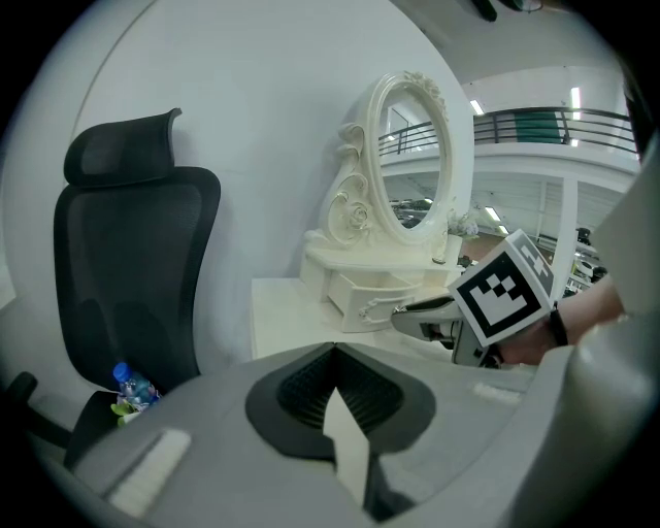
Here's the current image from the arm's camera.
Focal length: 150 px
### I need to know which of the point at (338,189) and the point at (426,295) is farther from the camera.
the point at (426,295)

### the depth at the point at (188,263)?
~9.0 inches

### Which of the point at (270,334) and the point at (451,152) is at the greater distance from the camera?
the point at (451,152)

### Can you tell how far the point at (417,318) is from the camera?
~6.6 inches

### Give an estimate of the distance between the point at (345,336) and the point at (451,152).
~33.3 inches

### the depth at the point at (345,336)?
~9.0 inches

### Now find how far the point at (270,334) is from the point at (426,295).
~19.0 inches

